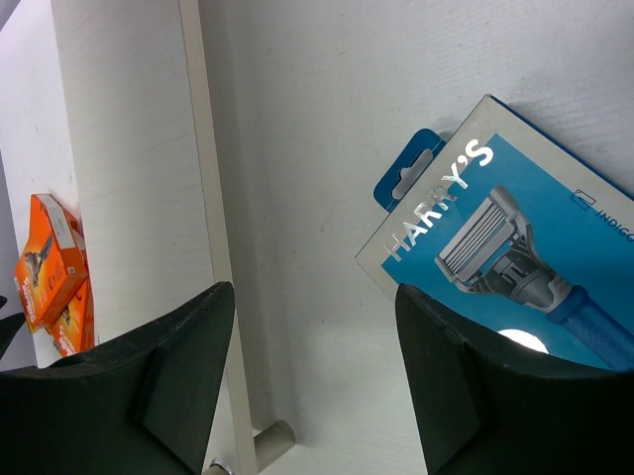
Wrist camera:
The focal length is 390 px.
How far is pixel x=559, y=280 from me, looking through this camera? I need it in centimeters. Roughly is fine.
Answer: About 16 centimeters.
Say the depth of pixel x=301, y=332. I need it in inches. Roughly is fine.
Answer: About 12 inches.
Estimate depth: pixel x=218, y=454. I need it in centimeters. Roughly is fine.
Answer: About 28 centimeters.
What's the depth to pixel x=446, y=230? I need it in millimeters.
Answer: About 192 millimeters.
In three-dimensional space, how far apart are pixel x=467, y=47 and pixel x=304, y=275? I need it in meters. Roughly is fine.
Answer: About 0.18 meters.
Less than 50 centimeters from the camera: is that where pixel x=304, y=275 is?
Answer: Yes.
